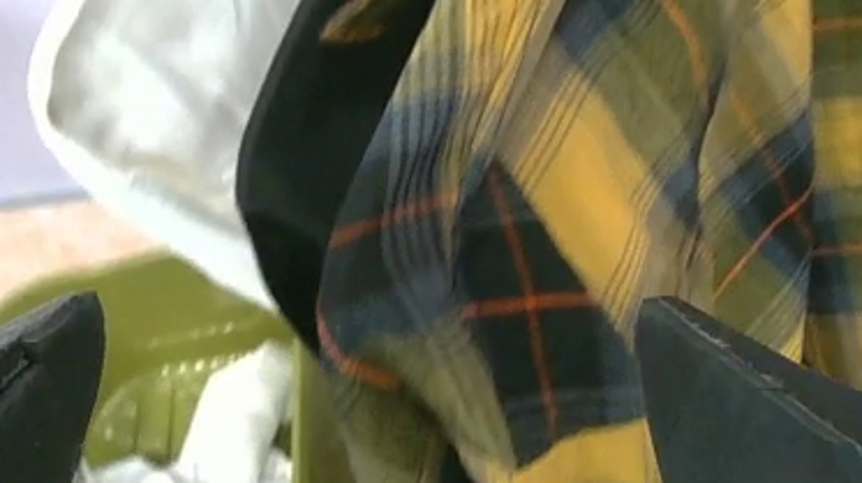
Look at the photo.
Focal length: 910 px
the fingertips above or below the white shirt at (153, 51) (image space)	below
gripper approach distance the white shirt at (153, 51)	17.8 centimetres
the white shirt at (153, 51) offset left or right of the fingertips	left: 8.5 centimetres
